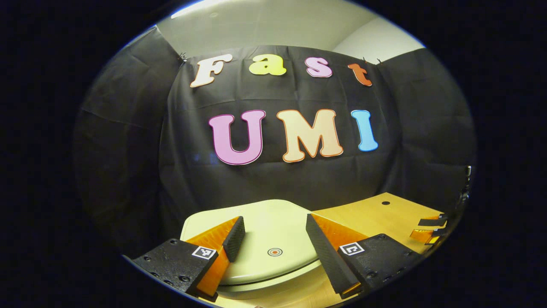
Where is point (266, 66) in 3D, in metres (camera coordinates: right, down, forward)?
(-0.042, -0.633, 0.687)

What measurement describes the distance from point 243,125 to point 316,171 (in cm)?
45.7

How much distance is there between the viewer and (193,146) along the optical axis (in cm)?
64.6

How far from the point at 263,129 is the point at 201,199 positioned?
545 millimetres

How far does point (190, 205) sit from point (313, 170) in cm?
72.4

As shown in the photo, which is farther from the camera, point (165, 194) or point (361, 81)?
point (361, 81)

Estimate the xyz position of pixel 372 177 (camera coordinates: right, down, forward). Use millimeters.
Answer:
(645, 159, 711)

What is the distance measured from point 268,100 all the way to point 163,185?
832mm

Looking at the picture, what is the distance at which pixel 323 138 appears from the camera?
681 millimetres

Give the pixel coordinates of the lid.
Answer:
[265,222]

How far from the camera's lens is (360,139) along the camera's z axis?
0.70 m

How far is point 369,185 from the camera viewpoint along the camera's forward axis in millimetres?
715

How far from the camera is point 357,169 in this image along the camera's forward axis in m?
0.70

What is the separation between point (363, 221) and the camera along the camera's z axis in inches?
18.70

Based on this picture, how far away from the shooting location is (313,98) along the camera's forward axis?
2.253 ft

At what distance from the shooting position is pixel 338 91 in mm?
701
